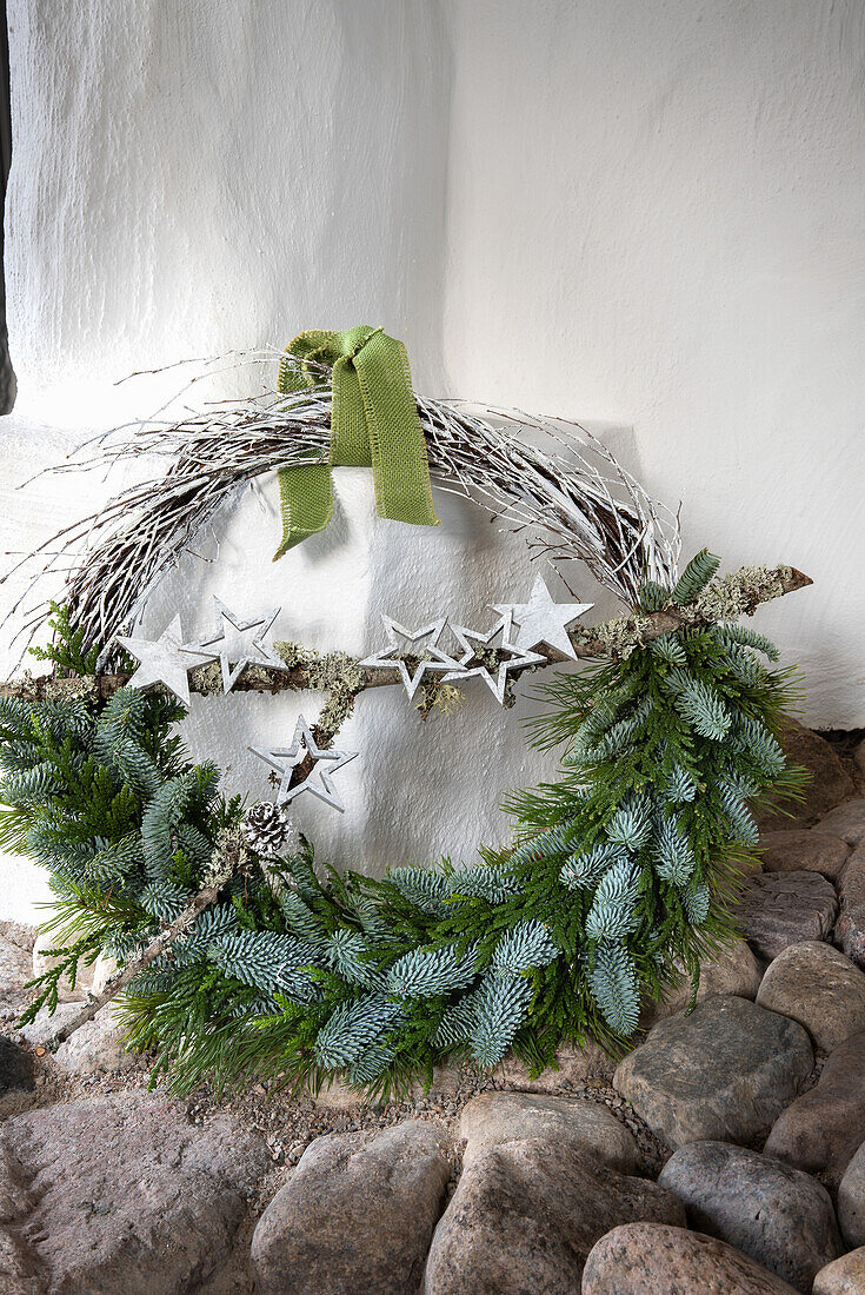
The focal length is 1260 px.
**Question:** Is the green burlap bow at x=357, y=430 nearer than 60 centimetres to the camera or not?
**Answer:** no

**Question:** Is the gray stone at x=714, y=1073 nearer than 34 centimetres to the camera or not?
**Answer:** no

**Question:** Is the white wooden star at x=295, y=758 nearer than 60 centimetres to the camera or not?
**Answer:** no

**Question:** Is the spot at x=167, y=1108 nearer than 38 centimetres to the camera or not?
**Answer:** no

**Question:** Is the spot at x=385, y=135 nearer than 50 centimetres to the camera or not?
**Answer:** no

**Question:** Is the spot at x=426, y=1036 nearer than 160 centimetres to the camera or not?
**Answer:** yes

